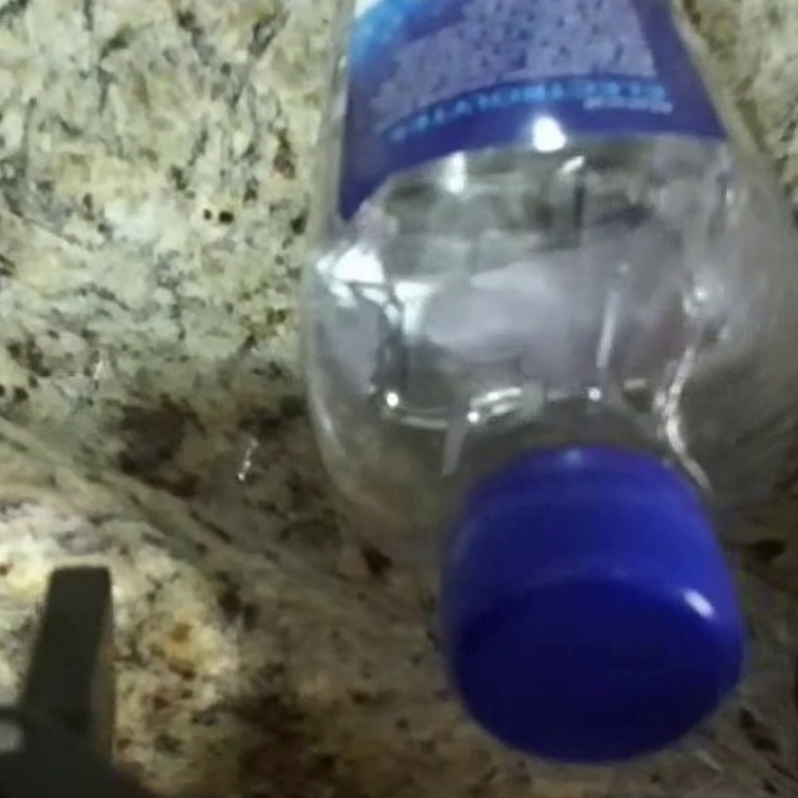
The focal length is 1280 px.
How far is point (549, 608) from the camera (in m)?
0.126
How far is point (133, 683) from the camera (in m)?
0.227
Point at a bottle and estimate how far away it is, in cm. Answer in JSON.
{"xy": [556, 290], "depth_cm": 15.2}
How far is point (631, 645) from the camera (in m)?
0.126
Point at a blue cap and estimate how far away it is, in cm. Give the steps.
Pixel: (595, 624)
Endpoints: (443, 638), (726, 567)
Size in pixels = sqrt((726 - 443)^2 + (638 - 567)^2) = 292 px
Physical size ≈ 2.9 cm
Distance from the camera = focal length * physical size / size in pixels = 1280 * 2.9 / 292 = 12.7 cm
